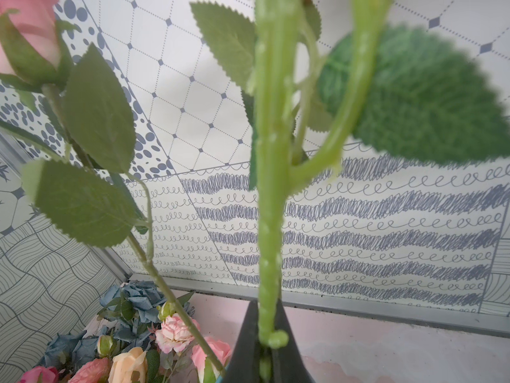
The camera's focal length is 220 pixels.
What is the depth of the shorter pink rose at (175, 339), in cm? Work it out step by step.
True span ~ 4.9 cm
Opposite edges: (163, 322), (182, 350)
Apparent span = sqrt((182 - 163)**2 + (350 - 322)**2) = 34 px
Depth = focal length * true span / apparent span = 220 * 4.9 / 34 = 31.7 cm
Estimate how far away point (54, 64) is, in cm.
12.5
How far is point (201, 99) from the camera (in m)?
0.27
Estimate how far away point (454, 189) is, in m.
0.23
